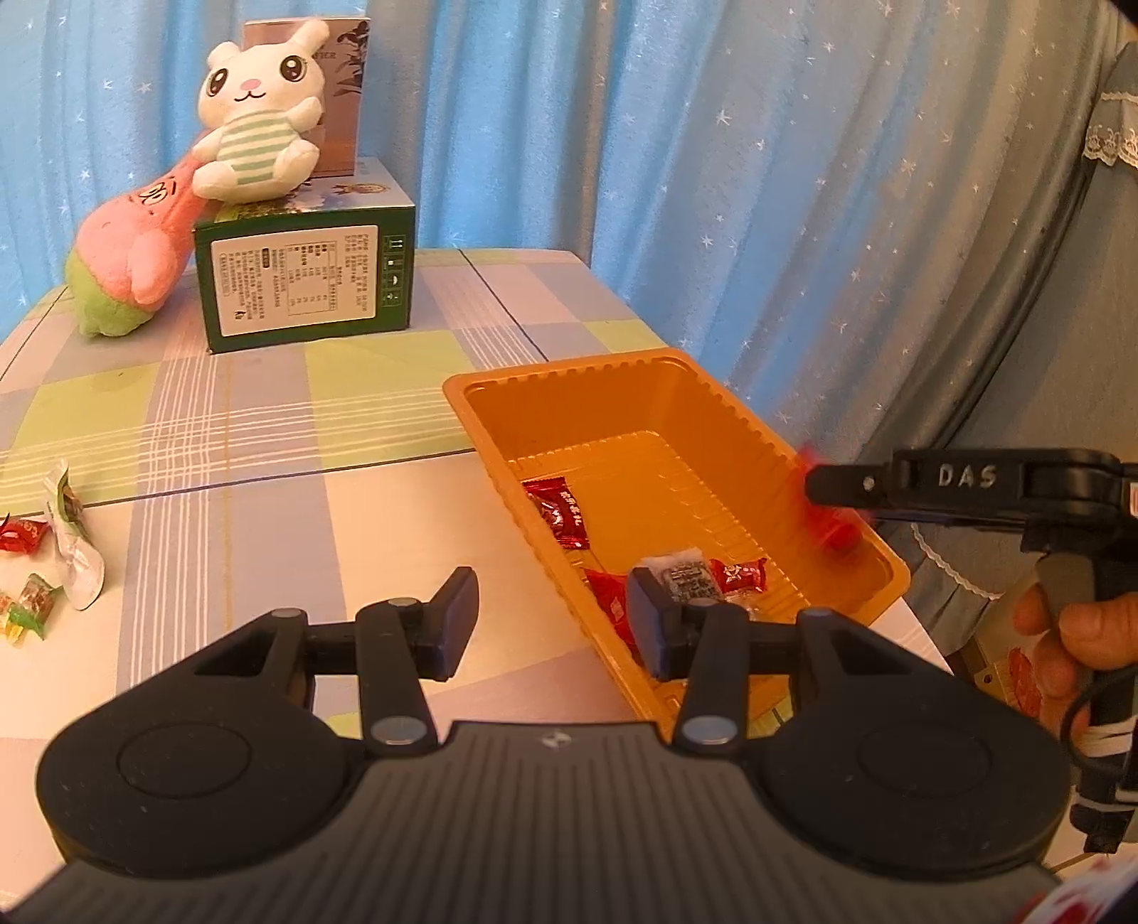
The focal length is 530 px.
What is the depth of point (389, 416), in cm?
40.2
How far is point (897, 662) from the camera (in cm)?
6.9
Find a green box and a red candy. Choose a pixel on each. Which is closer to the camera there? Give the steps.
Green box: at (321, 261), depth ≈ 41.8 cm
Red candy: at (551, 495), depth ≈ 35.4 cm
Depths: 35.4 < 41.8
Closer: red candy
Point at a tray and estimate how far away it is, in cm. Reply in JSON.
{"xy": [666, 463], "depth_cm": 42.5}
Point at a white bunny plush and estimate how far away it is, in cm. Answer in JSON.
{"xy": [262, 94], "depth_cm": 33.0}
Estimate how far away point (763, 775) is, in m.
0.05
